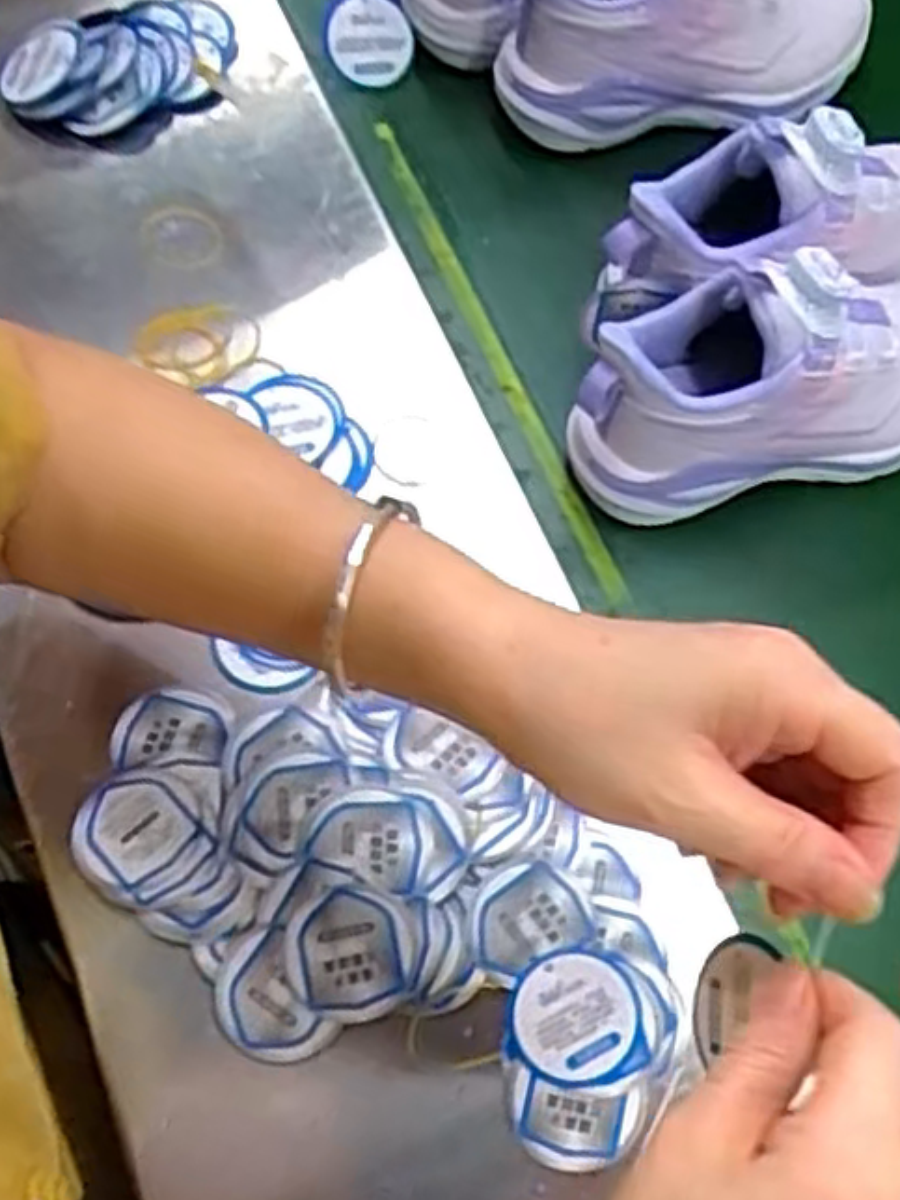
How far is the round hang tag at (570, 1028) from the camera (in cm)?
44.3
